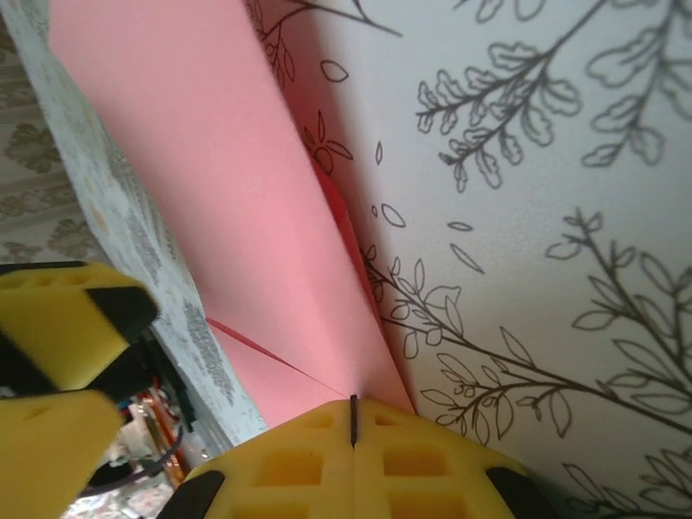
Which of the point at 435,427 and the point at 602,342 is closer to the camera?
the point at 602,342

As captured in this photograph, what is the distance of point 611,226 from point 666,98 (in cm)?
1.2

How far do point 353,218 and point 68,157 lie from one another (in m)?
0.486

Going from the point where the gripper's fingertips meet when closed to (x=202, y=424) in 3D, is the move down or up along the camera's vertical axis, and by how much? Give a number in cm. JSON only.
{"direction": "down", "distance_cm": 10.8}

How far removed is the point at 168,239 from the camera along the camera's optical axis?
0.202 metres

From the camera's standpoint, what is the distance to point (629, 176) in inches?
1.48

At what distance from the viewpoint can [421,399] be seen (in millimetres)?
78

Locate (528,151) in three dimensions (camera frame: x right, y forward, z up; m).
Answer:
(0.019, 0.044, 0.011)

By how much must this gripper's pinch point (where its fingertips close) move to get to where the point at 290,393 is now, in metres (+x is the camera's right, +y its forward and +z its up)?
(-0.019, 0.031, -0.004)

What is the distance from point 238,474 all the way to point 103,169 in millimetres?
284

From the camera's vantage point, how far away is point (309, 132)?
0.246 feet

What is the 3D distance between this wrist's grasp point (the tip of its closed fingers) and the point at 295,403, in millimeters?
36

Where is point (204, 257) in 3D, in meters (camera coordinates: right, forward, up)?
(-0.044, 0.130, 0.000)

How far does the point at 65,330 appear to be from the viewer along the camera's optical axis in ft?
0.537

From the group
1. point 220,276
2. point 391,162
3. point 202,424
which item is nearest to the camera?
point 391,162

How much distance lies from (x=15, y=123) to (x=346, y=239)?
681 mm

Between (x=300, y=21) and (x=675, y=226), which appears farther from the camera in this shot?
(x=300, y=21)

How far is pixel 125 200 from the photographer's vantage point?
0.259 m

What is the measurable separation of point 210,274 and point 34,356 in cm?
9.4

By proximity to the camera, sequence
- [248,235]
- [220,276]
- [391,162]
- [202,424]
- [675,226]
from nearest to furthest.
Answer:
[675,226]
[391,162]
[248,235]
[220,276]
[202,424]

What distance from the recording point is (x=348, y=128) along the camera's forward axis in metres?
0.066

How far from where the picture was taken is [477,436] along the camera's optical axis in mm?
69

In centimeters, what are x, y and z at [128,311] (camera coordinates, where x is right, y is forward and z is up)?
(-8.8, 16.7, -2.1)

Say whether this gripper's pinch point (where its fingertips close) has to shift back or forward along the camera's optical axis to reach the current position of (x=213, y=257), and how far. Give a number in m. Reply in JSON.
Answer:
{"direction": "forward", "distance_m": 0.031}

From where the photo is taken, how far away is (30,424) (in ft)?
0.331

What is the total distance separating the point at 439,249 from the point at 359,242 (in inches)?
0.74

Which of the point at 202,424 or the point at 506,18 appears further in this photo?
the point at 202,424
